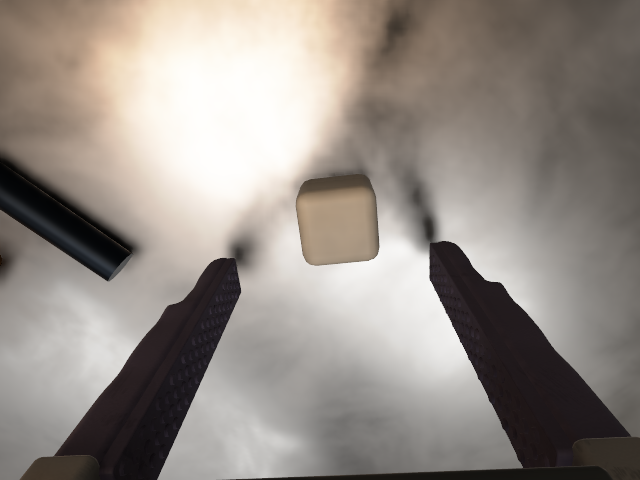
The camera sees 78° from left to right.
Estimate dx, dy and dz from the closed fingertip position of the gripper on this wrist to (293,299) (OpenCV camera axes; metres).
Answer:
(-0.018, 0.017, 0.022)

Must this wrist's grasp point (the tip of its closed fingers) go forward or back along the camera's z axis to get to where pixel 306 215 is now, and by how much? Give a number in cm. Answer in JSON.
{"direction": "back", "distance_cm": 2.4}

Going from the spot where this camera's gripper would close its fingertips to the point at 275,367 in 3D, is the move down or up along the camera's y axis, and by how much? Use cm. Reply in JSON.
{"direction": "down", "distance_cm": 5.4}

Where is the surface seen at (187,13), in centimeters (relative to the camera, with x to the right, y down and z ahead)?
(-5.0, -8.5, 14.8)

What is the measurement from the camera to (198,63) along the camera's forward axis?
154mm

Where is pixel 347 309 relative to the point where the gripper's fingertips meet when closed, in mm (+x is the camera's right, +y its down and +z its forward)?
(8, 22, 23)

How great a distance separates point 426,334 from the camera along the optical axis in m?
0.194

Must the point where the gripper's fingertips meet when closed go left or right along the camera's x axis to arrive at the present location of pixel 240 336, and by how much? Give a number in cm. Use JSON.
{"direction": "left", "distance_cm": 4.5}

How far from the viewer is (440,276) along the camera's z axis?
0.472ft

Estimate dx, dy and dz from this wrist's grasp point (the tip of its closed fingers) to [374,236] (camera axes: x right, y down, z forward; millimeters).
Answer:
(15, -13, -21)

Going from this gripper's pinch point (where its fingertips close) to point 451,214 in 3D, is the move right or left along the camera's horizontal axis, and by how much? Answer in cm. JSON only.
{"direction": "right", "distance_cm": 5.2}

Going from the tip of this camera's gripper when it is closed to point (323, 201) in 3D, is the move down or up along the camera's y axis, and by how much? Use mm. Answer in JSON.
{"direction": "up", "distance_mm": 26}

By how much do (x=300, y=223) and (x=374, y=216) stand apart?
27mm

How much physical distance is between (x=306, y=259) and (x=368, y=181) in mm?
39

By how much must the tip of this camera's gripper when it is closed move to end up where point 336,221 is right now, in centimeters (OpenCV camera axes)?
(0.1, -1.9, -2.4)

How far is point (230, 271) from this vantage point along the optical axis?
159mm

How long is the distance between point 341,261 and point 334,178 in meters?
0.034

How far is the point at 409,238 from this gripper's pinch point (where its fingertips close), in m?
0.038

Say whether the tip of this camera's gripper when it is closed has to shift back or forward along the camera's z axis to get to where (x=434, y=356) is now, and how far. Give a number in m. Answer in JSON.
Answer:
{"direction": "forward", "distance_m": 0.031}

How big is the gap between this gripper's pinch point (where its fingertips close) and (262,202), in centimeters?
4.2
